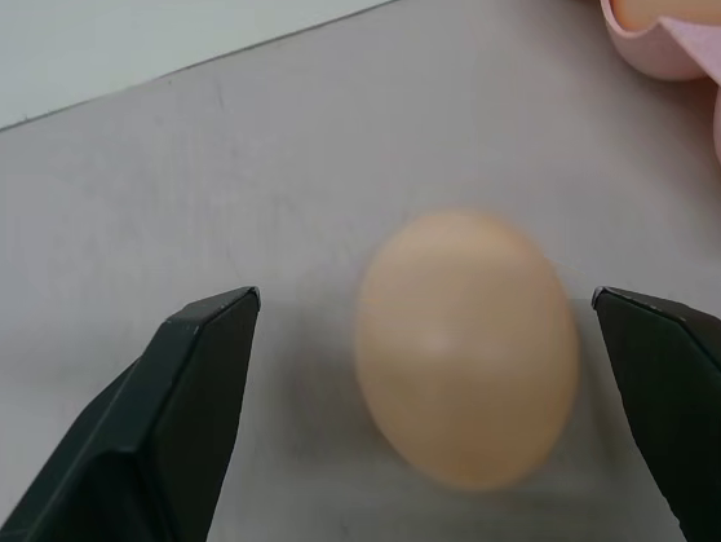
> Depth reading at the egg seen at <465, 344> in centimeters? Roughly is fine.
About 8cm
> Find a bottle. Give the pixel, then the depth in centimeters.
I can't see the bottle here.
